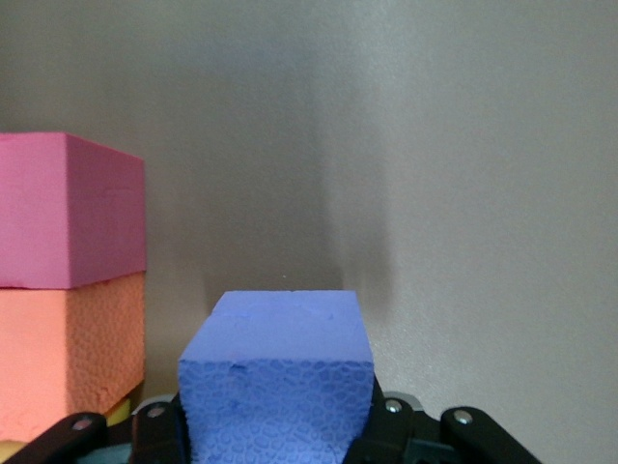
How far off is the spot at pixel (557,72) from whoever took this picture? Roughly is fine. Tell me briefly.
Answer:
7 inches from the camera.
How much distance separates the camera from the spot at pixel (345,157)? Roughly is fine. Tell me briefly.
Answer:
About 8 inches from the camera.
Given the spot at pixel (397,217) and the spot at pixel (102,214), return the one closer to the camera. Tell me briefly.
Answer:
The spot at pixel (102,214), I think.
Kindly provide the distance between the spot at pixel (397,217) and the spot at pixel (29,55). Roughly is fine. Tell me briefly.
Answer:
About 8 inches, straight-line.
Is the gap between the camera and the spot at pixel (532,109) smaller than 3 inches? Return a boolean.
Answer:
false
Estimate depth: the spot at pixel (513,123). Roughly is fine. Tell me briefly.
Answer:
7 inches, roughly.
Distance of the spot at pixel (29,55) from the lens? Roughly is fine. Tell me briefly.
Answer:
Roughly 8 inches.
